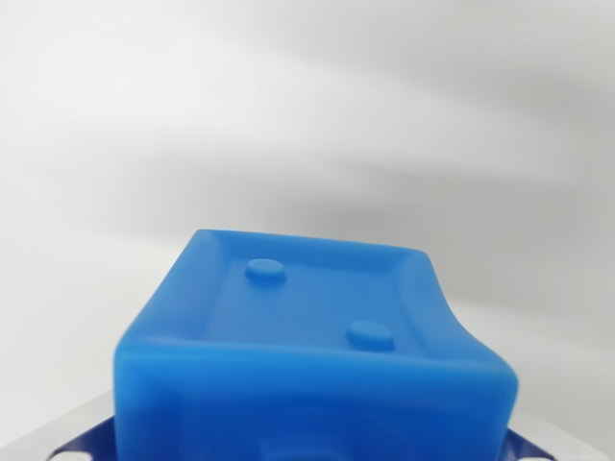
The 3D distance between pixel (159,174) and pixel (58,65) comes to 54 millimetres.
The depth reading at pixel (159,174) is 200 millimetres.
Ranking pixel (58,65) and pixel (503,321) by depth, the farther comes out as pixel (503,321).
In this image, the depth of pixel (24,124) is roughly 194 millimetres.
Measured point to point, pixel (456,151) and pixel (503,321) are 81 millimetres apart.
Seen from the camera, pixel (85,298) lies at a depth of 216 millimetres.
